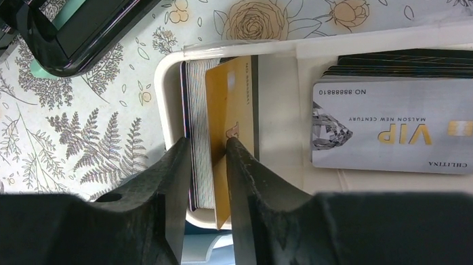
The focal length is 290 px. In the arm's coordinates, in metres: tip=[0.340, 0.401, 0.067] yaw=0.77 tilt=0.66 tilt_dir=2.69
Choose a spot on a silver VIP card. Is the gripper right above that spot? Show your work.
Silver VIP card: at (401, 126)
Going straight down, the gripper lands at: (207, 142)
Error right in the picture ≈ 0.101 m
Error up in the picture ≈ 0.002 m
Picture right, in the arm's axes = (cos(yaw), sin(yaw)) = (cos(0.77), sin(0.77)) = (0.718, 0.696)
Picture up, in the arm's axes = (-sin(yaw), cos(yaw)) = (-0.696, 0.718)
Move = error right × picture right + error up × picture up = 0.101 × (0.718, 0.696) + 0.002 × (-0.696, 0.718) = (0.071, 0.072) m
Goal = tip + move = (0.340, 0.401) + (0.071, 0.072) = (0.411, 0.473) m
Length of the move = √(0.071² + 0.072²) = 0.101 m
Lined up (within 0.02 m)? 0.101 ≥ 0.02, so no
